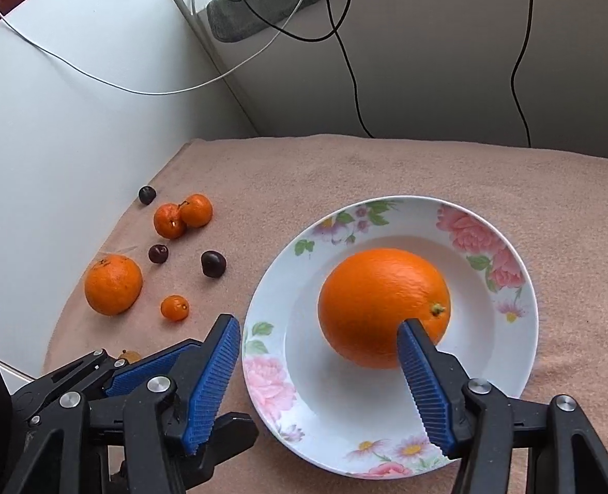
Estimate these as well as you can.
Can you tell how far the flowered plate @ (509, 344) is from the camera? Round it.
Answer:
14 cm
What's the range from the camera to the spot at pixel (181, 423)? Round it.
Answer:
7 cm
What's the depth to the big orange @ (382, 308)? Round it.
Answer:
14 cm
